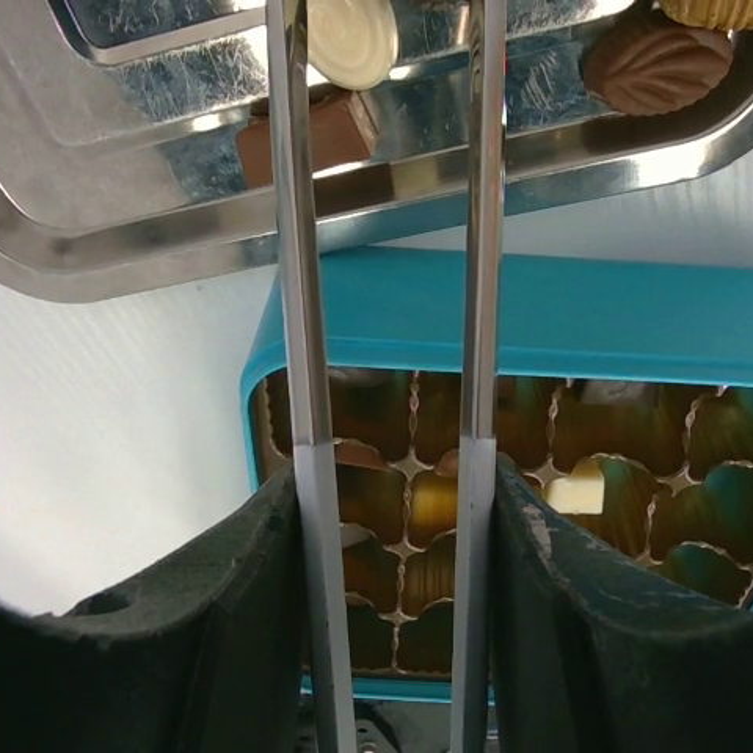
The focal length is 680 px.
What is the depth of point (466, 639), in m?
0.11
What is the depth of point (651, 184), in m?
0.19
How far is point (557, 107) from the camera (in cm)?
19.1
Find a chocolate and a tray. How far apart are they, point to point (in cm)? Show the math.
Chocolate: at (661, 61), depth ≈ 16.9 cm
Tray: at (50, 113), depth ≈ 19.6 cm
Difference in the image plane ≈ 16.7 cm
Depth difference = 19.6 − 16.9 = 2.7 cm
Distance = √(difference in the image plane² + depth difference²) = √(16.7² + 2.7²) = 16.9 cm
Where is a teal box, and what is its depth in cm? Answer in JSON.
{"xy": [692, 419], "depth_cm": 21.0}
